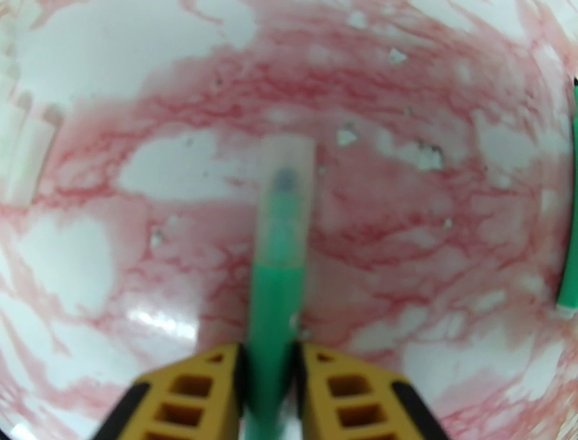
Query: What is the direct line distance between the spot at pixel <325, 251> and the spot at pixel <241, 268> in mm? Leave out the unit.
Result: 27
Query: What's the depth to the spot at pixel <70, 207> in mm? Leave out the unit.
Result: 96
Query: How far away from the viewer does the spot at pixel <241, 268> sit in mm? Leave out the unit.
Result: 94
Query: Check whether the distance from the camera to the spot at pixel <171, 270> is below 180 mm.
Result: Yes.
